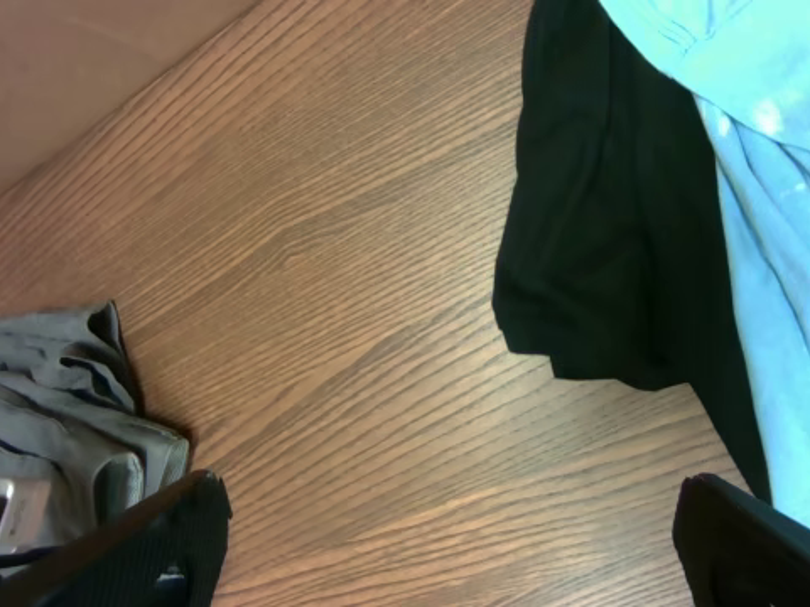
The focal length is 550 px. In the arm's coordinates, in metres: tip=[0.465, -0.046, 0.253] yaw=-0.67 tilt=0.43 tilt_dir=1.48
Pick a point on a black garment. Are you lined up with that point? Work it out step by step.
Black garment: at (616, 220)
Where the gripper would land: (552, 331)
Error right in the image ≈ 0.035 m
Error up in the image ≈ 0.066 m
Image right, in the arm's axes = (cos(yaw), sin(yaw)) = (cos(-0.67), sin(-0.67)) = (0.784, -0.621)
Image up, in the arm's axes = (-sin(yaw), cos(yaw)) = (0.621, 0.784)
Move = error right * image right + error up * image up = 0.035 * (0.784, -0.621) + 0.066 * (0.621, 0.784) = (0.068, 0.030) m
Goal = tip + move = (0.465, -0.046) + (0.068, 0.030) = (0.533, -0.016) m
Length of the move = sqrt(0.068^2 + 0.030^2) = 0.074 m
Lined up (within 0.02 m)? 0.074 >= 0.02, so no
